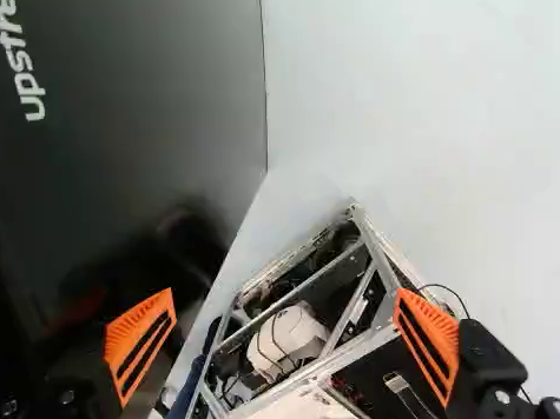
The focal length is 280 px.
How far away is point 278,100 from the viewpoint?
2.609ft

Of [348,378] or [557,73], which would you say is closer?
[348,378]

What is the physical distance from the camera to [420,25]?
717 mm

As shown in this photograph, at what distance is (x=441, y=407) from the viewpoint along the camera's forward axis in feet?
1.370

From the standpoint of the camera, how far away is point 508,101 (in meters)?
0.755

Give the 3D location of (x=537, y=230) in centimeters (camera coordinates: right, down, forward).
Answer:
(80.3, 6.5, 86.0)

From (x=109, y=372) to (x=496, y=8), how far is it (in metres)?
0.987

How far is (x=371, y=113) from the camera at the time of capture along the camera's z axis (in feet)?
2.590

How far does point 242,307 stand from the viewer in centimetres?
92.8

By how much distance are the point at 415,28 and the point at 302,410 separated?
863 millimetres

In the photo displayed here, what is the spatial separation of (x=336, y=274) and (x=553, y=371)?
1173 millimetres

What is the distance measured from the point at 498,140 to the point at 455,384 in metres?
0.898

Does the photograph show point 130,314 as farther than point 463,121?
No

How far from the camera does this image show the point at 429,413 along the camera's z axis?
421mm

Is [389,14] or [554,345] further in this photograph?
[554,345]

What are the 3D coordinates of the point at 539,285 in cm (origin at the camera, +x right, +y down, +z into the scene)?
(88.6, 26.0, 92.1)

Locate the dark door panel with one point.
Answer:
(130, 94)

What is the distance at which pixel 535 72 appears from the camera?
0.727 metres
